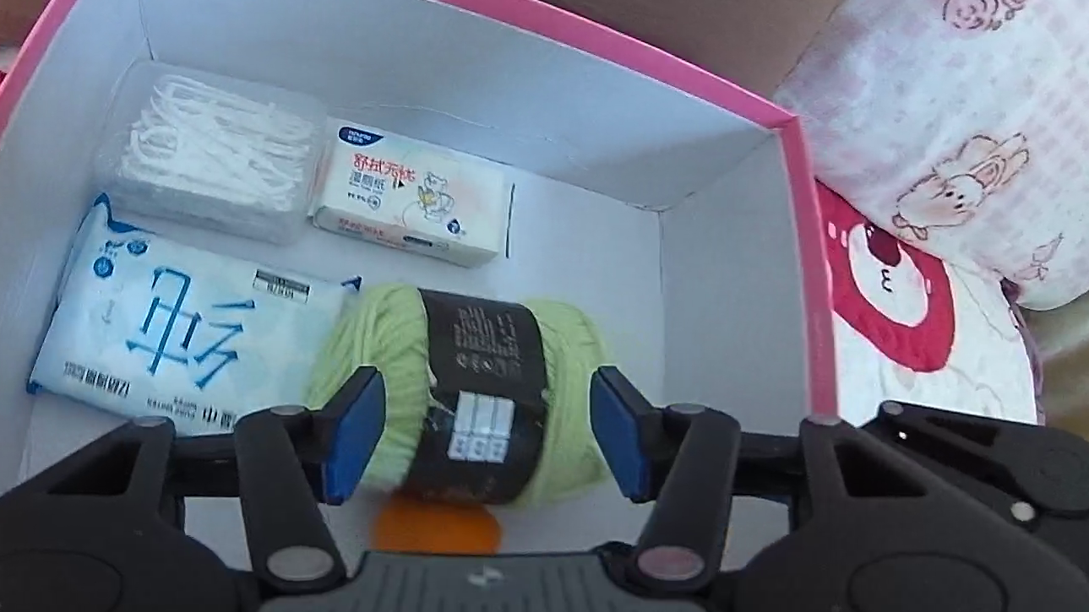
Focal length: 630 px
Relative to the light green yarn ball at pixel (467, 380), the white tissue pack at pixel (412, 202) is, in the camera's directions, 25 mm to the left, 58 mm up and 77 mm forward.
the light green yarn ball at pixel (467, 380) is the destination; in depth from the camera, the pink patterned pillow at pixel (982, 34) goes closer
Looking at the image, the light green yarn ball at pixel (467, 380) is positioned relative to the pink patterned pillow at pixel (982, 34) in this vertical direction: down.
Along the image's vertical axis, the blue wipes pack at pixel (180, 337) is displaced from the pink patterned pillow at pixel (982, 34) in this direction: down.
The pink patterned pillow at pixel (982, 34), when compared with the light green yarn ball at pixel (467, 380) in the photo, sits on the right.
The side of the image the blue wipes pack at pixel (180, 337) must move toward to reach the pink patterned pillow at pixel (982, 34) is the right.
